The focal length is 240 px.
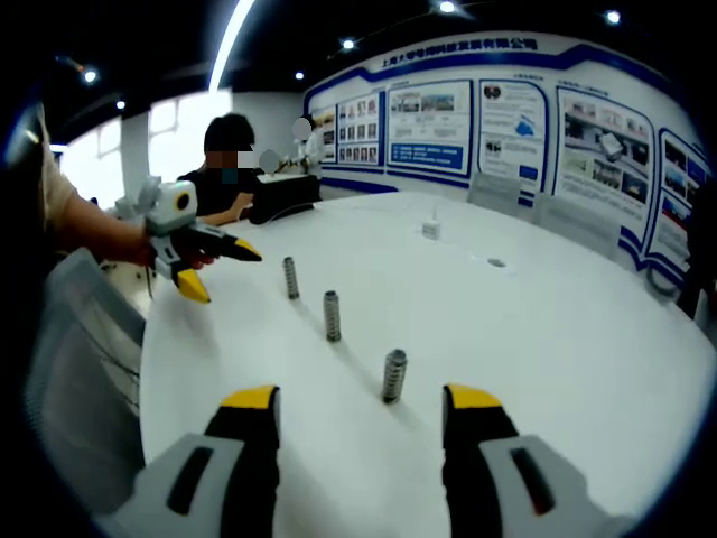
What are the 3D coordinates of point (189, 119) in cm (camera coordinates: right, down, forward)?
(-285.7, -261.9, 244.2)

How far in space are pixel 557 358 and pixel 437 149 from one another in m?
2.474

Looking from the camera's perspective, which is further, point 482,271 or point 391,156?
point 391,156

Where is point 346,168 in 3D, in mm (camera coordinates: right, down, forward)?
(-245, -1713, 3444)

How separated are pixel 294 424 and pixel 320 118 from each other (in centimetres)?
459.0

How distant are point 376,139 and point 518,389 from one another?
3206 mm

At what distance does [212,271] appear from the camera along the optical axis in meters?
0.381

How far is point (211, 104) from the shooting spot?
2569 mm

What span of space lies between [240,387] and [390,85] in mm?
3238

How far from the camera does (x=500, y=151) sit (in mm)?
1615

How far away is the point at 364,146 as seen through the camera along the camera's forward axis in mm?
2959

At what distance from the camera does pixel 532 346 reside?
0.221 m

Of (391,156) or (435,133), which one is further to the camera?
(391,156)

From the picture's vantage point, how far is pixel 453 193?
2190 mm

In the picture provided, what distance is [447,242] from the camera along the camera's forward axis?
1.674 ft

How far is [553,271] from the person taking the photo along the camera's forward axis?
39.9cm

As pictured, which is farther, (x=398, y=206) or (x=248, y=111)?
(x=248, y=111)

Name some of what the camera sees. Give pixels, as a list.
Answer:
- seated person (231, 168)
